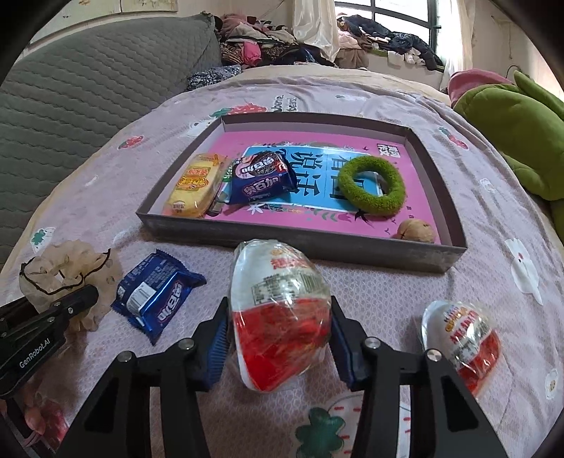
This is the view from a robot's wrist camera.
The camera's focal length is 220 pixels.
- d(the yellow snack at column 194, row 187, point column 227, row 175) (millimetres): 58
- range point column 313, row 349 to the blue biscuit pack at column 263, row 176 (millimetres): 155
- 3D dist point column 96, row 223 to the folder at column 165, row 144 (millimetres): not in the image
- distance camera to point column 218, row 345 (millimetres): 83
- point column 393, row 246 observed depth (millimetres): 137
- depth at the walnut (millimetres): 139
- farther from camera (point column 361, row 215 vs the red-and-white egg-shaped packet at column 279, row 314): point column 361, row 215
